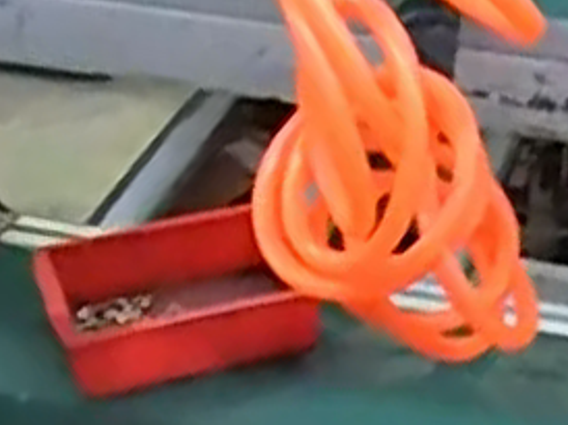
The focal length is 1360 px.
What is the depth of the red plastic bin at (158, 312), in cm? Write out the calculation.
Opposite edges: (66, 360), (317, 303)
Physical size ≈ 19.8 cm
Apparent size = √((317 − 66)² + (360 − 303)²) = 257 px
Distance = focal length × physical size ÷ apparent size = 1360 × 19.8 ÷ 257 = 104.8 cm
